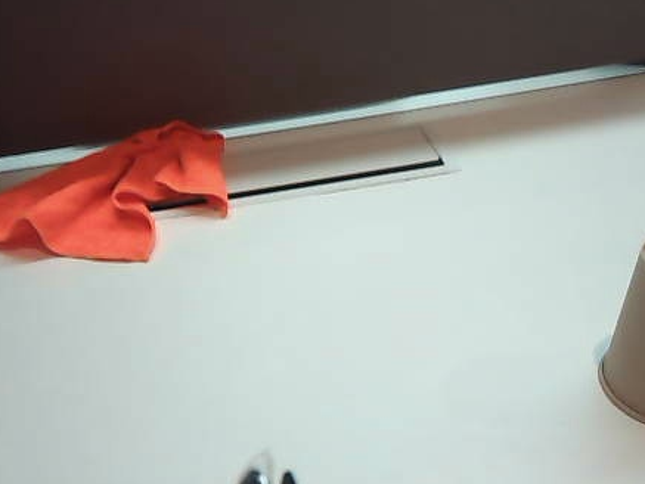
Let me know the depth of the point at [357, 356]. ~44.6 cm
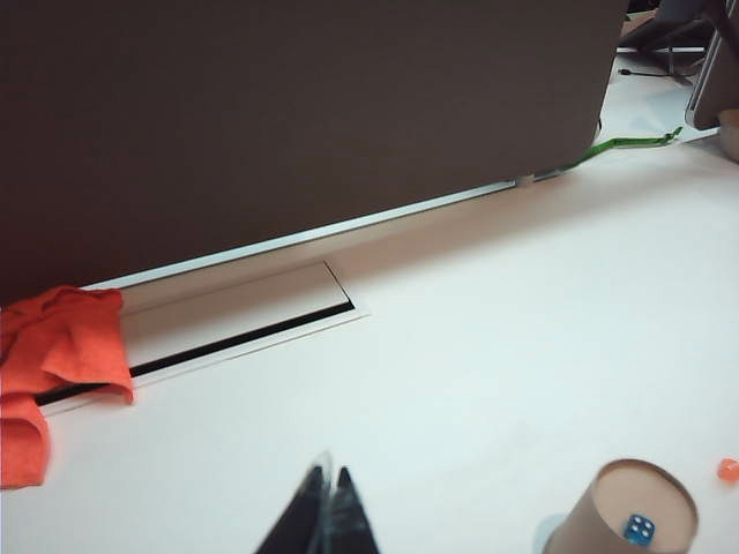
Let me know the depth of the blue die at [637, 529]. ~26.2 cm
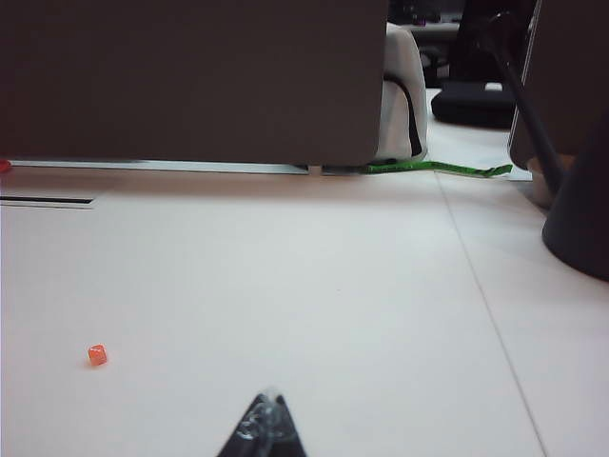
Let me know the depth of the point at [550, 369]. ~35.1 cm
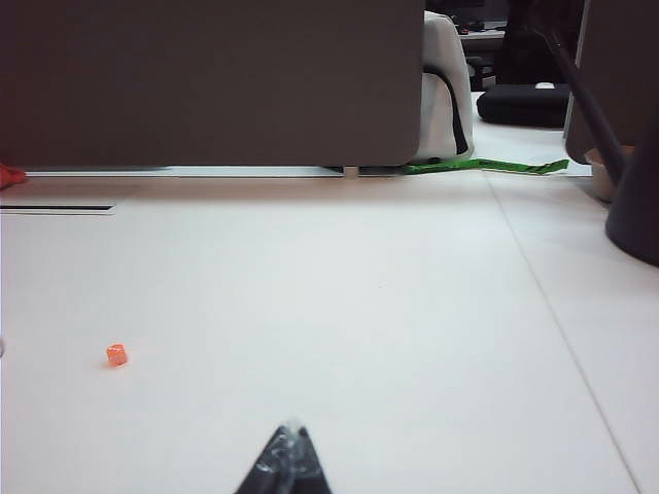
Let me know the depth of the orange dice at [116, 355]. ~35.4 cm
